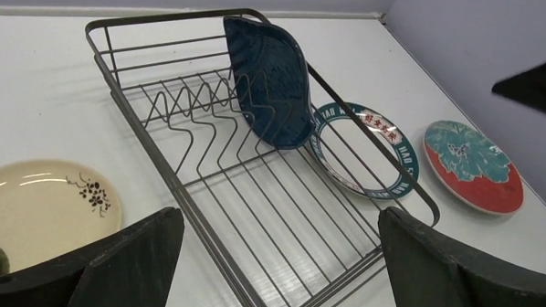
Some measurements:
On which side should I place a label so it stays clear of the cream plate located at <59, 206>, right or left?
right

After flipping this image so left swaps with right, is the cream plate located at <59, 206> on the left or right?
right

